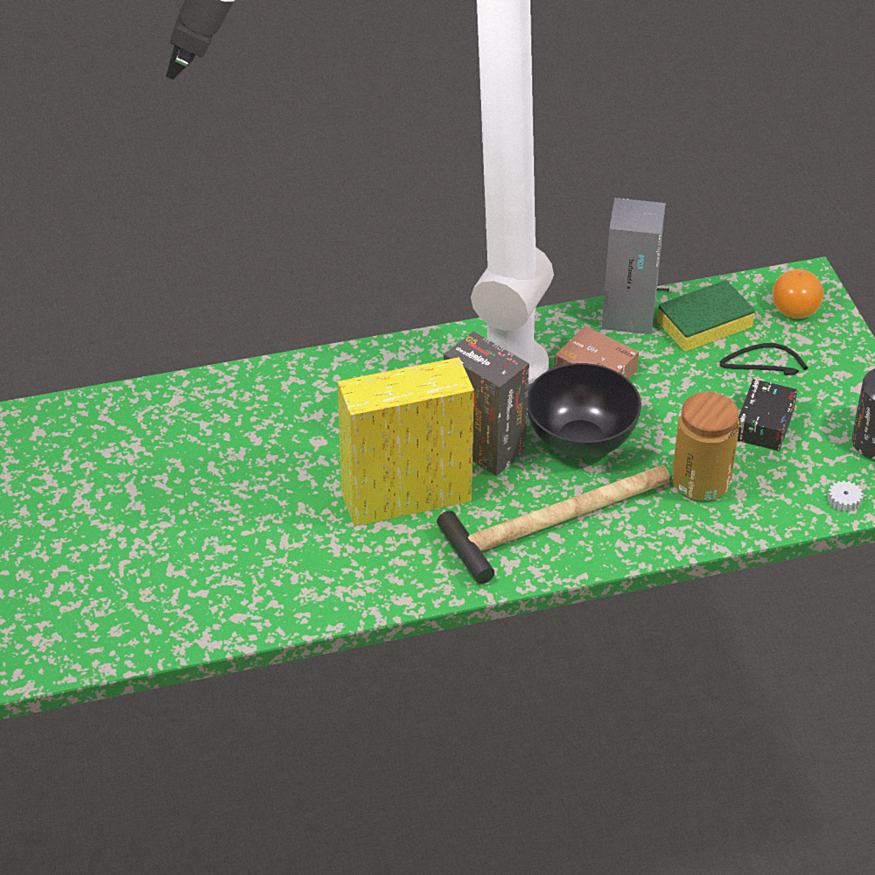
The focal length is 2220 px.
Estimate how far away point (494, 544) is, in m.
2.802
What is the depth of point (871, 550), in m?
3.904
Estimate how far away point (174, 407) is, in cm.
299.4
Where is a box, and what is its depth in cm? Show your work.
Pixel: (406, 440)
Edge pixels: (340, 454), (472, 428)
Span in the image = √((472 − 340)² + (454 − 428)²) = 135 px
Real span ≈ 16.9 cm
Distance from the camera = focal length × real span ÷ span in the image = 2220 × 16.9 ÷ 135 = 277.9 cm
